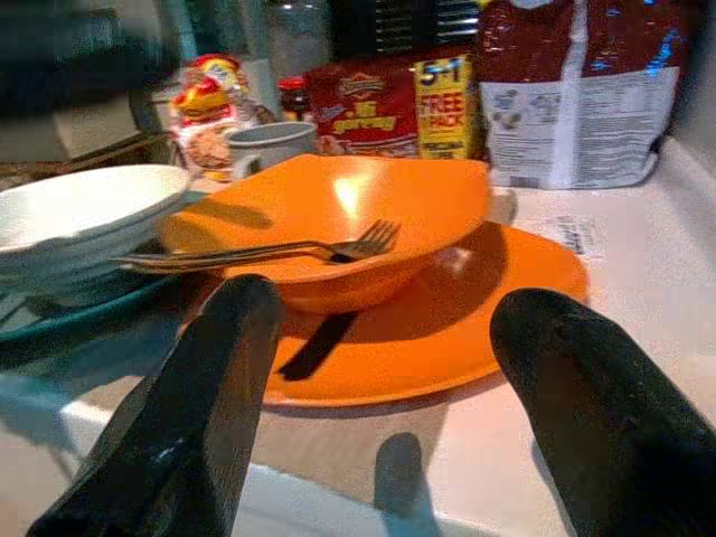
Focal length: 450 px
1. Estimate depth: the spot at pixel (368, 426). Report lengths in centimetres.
It's 19.5 cm away.
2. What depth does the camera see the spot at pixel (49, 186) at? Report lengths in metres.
It's roughly 0.369 m from the lens.
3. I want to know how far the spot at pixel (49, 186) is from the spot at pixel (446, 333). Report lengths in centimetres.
Close to 34.0 cm.
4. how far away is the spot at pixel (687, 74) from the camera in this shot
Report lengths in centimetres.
37.1 cm.
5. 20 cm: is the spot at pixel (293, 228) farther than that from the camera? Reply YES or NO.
YES
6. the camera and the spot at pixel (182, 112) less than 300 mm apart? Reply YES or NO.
NO
